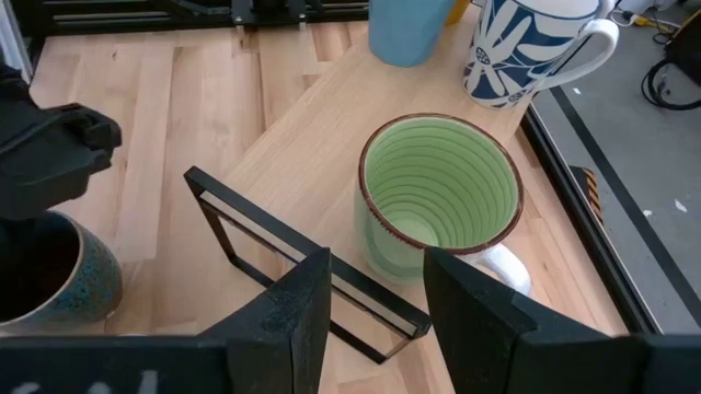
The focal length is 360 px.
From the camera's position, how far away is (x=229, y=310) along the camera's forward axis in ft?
1.286

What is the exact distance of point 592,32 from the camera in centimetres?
28.5

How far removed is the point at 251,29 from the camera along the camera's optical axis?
2.031 feet

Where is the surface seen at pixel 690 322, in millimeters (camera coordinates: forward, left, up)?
(1370, -1333, -478)

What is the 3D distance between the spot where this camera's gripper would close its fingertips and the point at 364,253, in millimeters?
133

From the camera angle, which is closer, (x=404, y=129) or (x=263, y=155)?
(x=404, y=129)

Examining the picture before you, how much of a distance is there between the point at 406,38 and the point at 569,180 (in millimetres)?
313

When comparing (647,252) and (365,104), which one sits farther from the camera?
(647,252)

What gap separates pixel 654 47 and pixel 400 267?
290.9 centimetres

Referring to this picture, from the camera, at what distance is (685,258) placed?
1500 millimetres

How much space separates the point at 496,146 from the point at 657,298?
172.2cm

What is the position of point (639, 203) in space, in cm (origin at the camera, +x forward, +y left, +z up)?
(161.7, -134.3, -1.9)

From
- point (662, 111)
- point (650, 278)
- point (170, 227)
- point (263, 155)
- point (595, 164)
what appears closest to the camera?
point (263, 155)

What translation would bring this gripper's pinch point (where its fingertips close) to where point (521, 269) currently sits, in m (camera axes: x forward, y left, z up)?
(0.077, -0.082, -0.019)

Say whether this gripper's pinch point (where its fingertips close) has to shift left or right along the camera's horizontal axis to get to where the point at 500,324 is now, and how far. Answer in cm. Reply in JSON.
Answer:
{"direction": "right", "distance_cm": 1.7}

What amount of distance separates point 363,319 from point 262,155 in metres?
0.213

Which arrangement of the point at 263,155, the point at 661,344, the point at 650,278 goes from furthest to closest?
the point at 650,278 > the point at 263,155 > the point at 661,344

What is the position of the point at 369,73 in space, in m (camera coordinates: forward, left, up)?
(0.374, -0.024, 0.131)

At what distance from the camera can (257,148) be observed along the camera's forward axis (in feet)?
1.038

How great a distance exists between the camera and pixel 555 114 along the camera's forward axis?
1.845m

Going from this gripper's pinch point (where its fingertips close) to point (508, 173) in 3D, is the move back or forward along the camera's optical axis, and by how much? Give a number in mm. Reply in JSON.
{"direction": "forward", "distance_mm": 84}

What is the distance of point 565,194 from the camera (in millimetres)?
485

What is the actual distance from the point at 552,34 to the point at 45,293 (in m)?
0.527

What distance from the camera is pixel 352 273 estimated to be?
234 millimetres

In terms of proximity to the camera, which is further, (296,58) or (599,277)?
(296,58)

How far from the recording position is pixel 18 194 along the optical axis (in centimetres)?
18.2

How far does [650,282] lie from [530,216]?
1.406 meters
